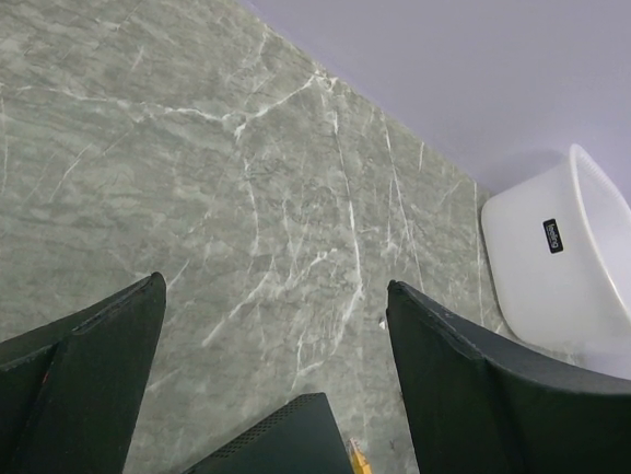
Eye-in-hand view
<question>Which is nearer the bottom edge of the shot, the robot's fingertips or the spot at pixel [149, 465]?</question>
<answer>the spot at pixel [149, 465]</answer>
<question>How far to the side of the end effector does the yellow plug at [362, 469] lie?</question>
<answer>5.8 cm right</answer>
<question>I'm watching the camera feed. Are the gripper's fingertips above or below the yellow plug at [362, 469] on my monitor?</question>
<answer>above</answer>
